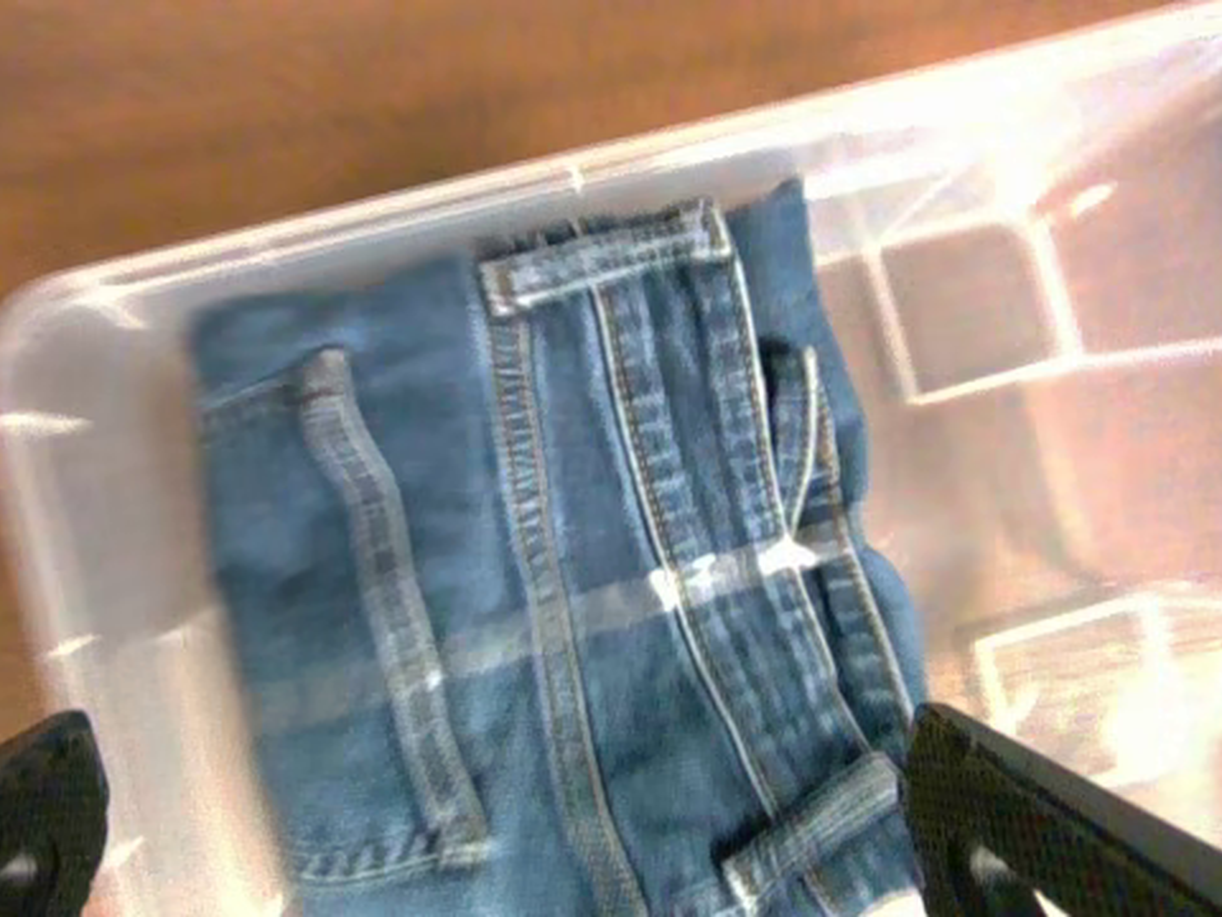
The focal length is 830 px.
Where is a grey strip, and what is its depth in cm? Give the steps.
Pixel: (334, 424)
Opposite edges: (318, 355), (475, 861)
Size in pixels = √((475 - 318)² + (861 - 355)²) = 530 px
Real size ≈ 14.2 cm
Distance = focal length × real size / size in pixels = 830 × 14.2 / 530 = 22.2 cm
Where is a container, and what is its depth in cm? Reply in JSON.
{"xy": [1062, 485], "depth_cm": 35.3}
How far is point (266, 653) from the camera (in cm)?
22.9
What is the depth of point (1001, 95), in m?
0.217
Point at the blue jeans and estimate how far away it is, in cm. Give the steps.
Pixel: (576, 645)
Opposite edges: (242, 675), (860, 534)
Size in pixels = √((860 - 242)² + (675 - 534)²) = 634 px
Real size ≈ 18.9 cm
Distance = focal length × real size / size in pixels = 830 × 18.9 / 634 = 24.7 cm
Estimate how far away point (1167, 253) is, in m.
0.362
